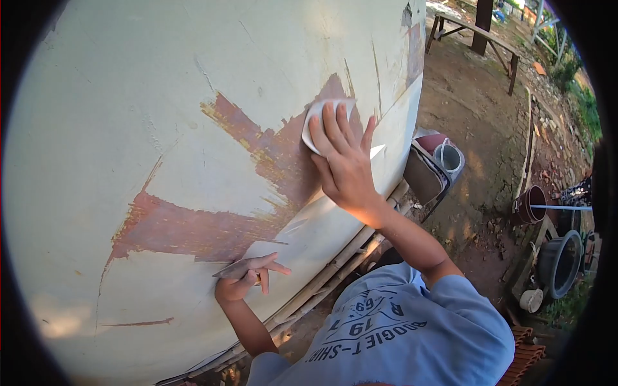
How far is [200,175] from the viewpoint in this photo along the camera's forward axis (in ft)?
0.592

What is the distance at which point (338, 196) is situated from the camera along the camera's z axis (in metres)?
0.292

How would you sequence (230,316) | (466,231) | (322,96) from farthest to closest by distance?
(466,231)
(230,316)
(322,96)

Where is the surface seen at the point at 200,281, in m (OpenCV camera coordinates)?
(-0.195, 0.171, 0.293)

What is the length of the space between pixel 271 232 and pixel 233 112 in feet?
0.842

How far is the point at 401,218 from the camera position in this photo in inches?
12.85

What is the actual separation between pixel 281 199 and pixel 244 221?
0.230ft

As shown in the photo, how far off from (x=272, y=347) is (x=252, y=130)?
1.744ft

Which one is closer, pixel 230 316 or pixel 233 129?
pixel 233 129

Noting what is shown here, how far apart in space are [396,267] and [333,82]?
57.9cm

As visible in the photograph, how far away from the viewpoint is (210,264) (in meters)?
0.289

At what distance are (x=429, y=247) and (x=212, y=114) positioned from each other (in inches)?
15.70

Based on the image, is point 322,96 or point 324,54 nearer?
point 324,54

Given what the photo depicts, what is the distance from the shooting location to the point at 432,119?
173.3 centimetres

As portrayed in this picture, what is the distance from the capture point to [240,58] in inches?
5.30

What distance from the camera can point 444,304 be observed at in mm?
222

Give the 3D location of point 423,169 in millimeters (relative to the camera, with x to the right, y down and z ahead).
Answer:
(545, -86, 818)

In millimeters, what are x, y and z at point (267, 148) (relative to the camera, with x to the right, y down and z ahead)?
(-48, -47, 228)

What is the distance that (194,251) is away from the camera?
24.2 centimetres

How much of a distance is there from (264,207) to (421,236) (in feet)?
0.949

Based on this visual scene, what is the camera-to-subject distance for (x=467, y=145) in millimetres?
1523

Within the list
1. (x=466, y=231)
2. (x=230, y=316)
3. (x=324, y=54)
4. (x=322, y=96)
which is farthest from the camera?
(x=466, y=231)
